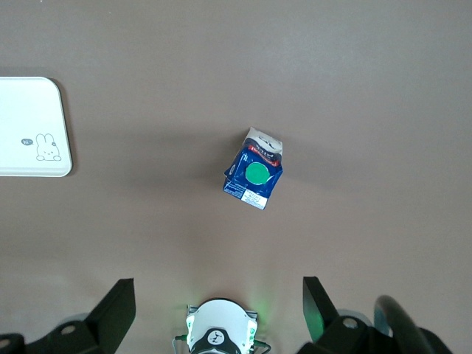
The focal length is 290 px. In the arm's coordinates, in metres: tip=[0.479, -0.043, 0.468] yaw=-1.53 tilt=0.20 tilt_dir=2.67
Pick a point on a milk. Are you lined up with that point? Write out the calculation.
Milk: at (254, 177)
Going straight down, the gripper lands at: (246, 164)
Error right in the image ~ 0.011 m
Error up in the image ~ -0.017 m
Image right, in the arm's axes = (cos(yaw), sin(yaw)) = (cos(-1.53), sin(-1.53)) = (0.041, -0.999)
Image up, in the arm's axes = (-sin(yaw), cos(yaw)) = (0.999, 0.041)
Move = error right * image right + error up * image up = 0.011 * (0.041, -0.999) + (-0.017) * (0.999, 0.041) = (-0.017, -0.012) m
Goal = tip + move = (0.479, -0.043) + (-0.017, -0.012) = (0.462, -0.055) m
Length of the move = sqrt((-0.017)**2 + (-0.012)**2) = 0.021 m
Lined up (within 0.02 m)? 0.021 >= 0.02, so no
